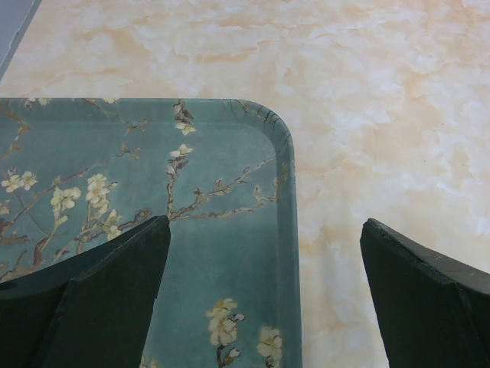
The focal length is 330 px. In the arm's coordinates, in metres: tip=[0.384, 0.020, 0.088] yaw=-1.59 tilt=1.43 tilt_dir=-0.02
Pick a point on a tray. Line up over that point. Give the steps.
Tray: pixel (57, 170)
Spot straight below the gripper: (262, 271)
Offset right in the picture ≈ -0.150 m
Offset up in the picture ≈ 0.072 m
Picture right, in the arm's axes = (cos(yaw), sin(yaw)) = (cos(-1.59), sin(-1.59)) = (-0.019, -1.000)
Picture up, in the arm's axes = (-sin(yaw), cos(yaw)) = (1.000, -0.019)
Move = offset right × picture right + offset up × picture up = -0.150 × (-0.019, -1.000) + 0.072 × (1.000, -0.019) = (0.075, 0.149) m
Goal = tip + move = (0.384, 0.020) + (0.075, 0.149) = (0.459, 0.169) m
Distance to move = √(0.075² + 0.149²) = 0.167 m
Already lined up (within 0.02 m)? 0.167 ≥ 0.02, so no
